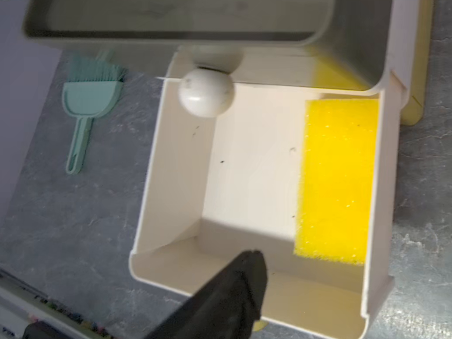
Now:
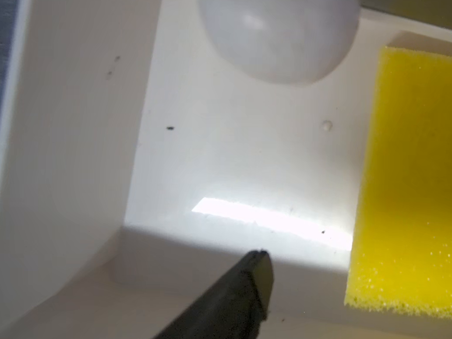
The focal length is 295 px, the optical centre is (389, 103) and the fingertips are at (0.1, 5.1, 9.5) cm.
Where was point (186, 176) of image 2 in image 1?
[229, 187]
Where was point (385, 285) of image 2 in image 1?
[316, 241]
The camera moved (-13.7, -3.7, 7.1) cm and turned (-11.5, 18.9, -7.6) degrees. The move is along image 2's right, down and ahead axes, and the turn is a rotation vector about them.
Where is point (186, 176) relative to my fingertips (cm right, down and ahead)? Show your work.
In image 1: (229, 187)
Lens distortion: small
Without the rotation = (229, 187) rotated by (11.5, -18.9, 7.6) degrees = (69, 106)
Parallax in x = 69 - 186 = -117 px
Pixels from centre = 69 - 389 = -320 px
Depth = (focal length * move right - pixels from centre * move ahead) / parallax = (295 * (-13.7) - (-320) * 7.1) / (-117) = (-4041.5 - (-2272)) / (-117) = -1769.5 / (-117) = 15.1 cm
Right of the camera ~ -10.4 cm
Down from the camera ~ 3.5 cm
From the fingertips = (right, down, depth) - fingertips = (-10.4, 3.5, 15.1) - (0.1, 5.1, 9.5) = (-10.5, -1.6, 5.6) cm
Would closing now pinch that exact spot? no
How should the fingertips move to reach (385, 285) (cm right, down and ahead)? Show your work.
In image 1: (316, 241)
Lens distortion: small
Without the rotation = (316, 241) rotated by (11.5, -18.9, 7.6) degrees = (193, 171)
Parallax in x = 193 - 385 = -192 px
Pixels from centre = 193 - 389 = -196 px
Depth = (focal length * move right - pixels from centre * move ahead) / parallax = (295 * (-13.7) - (-196) * 7.1) / (-192) = (-4041.5 - (-1391.6)) / (-192) = -2649.9 / (-192) = 13.8 cm
Right of the camera ~ -0.2 cm
Down from the camera ~ 7.9 cm
From the fingertips = (right, down, depth) - fingertips = (-0.2, 7.9, 13.8) - (0.1, 5.1, 9.5) = (-0.3, 2.8, 4.3) cm
Would closing now pinch that exact spot? no
